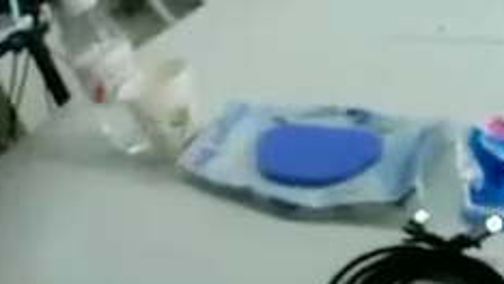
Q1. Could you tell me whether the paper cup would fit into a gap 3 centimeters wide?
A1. no

